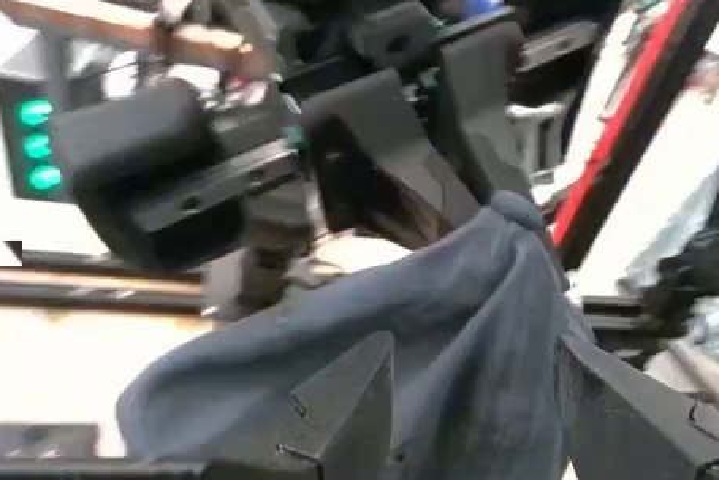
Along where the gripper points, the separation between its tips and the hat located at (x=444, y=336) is 19 mm.
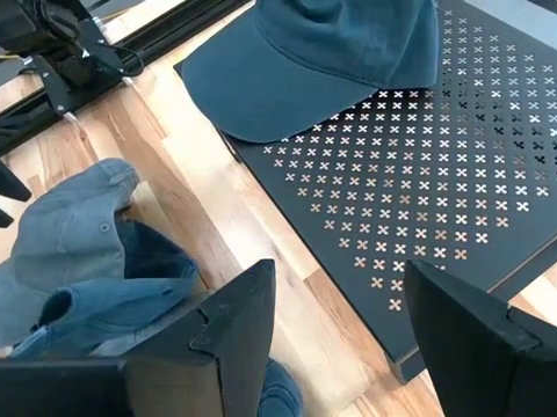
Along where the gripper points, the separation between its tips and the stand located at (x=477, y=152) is 146 mm.
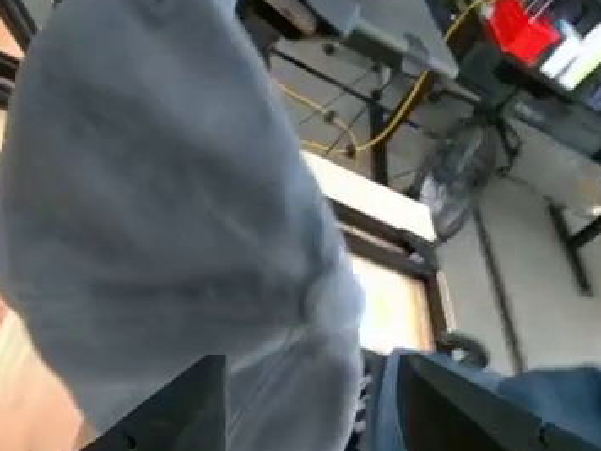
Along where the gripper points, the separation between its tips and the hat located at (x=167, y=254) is 33 mm.
